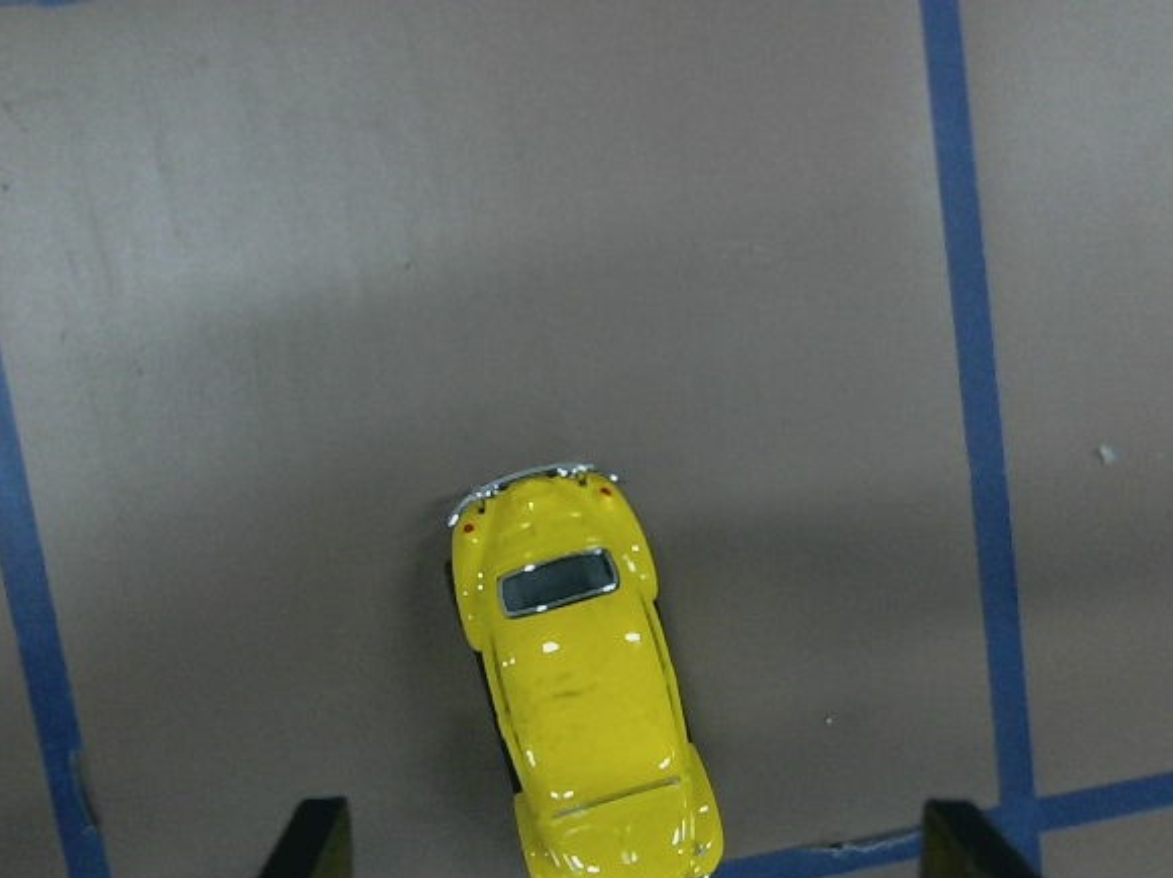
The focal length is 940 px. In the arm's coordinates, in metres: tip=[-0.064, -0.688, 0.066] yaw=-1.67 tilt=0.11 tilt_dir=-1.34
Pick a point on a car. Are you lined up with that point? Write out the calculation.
Car: pixel (582, 687)
Spot straight below the gripper: (593, 739)
Gap right in the picture ≈ -0.002 m
Gap up in the picture ≈ 0.012 m
Picture right, in the arm's axes = (cos(yaw), sin(yaw)) = (cos(-1.67), sin(-1.67)) = (-0.099, -0.995)
Picture up, in the arm's axes = (-sin(yaw), cos(yaw)) = (0.995, -0.099)
Move = gap right * picture right + gap up * picture up = -0.002 * (-0.099, -0.995) + 0.012 * (0.995, -0.099) = (0.012, 0.001) m
Goal = tip + move = (-0.064, -0.688) + (0.012, 0.001) = (-0.052, -0.687) m
Length of the move = sqrt(0.012^2 + 0.001^2) = 0.012 m
Lined up (within 0.02 m)? 0.012 < 0.02, so yes
